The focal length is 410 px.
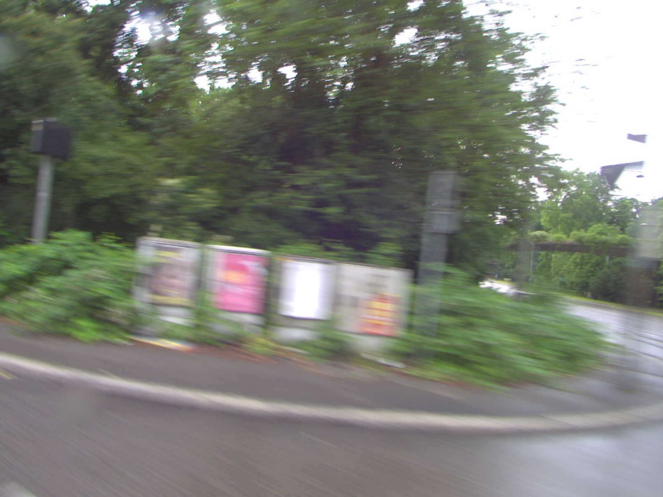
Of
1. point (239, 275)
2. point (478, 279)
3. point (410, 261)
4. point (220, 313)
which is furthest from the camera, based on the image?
point (478, 279)

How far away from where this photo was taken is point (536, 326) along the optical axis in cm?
838

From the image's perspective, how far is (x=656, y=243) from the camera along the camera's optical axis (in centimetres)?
742

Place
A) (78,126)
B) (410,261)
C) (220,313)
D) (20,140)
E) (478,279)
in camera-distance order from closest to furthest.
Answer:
(220,313) → (20,140) → (78,126) → (410,261) → (478,279)

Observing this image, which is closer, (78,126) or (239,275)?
(239,275)

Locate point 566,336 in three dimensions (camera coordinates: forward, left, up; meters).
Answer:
(8.49, -4.76, -1.73)

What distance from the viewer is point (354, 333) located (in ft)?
21.5

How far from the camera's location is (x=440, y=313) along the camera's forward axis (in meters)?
6.93

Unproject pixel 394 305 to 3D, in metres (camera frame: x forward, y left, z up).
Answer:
(6.69, -1.02, -0.90)

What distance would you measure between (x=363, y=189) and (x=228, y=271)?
19.6 feet

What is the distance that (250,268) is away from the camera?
6241mm

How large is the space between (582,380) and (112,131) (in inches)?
549

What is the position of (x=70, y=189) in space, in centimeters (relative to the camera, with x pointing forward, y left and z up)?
(848, 555, 122)

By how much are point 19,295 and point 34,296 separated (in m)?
0.22

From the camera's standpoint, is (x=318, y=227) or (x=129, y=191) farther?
(x=318, y=227)

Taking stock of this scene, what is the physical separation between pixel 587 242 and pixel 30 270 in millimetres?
64456

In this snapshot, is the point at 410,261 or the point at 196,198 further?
the point at 410,261

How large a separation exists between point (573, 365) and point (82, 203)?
34.9 ft

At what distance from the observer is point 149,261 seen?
581cm

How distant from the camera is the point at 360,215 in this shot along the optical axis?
9.48 m

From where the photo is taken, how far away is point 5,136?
875 centimetres

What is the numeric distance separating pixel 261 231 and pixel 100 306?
4.59 metres

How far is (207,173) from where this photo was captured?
13.5 m
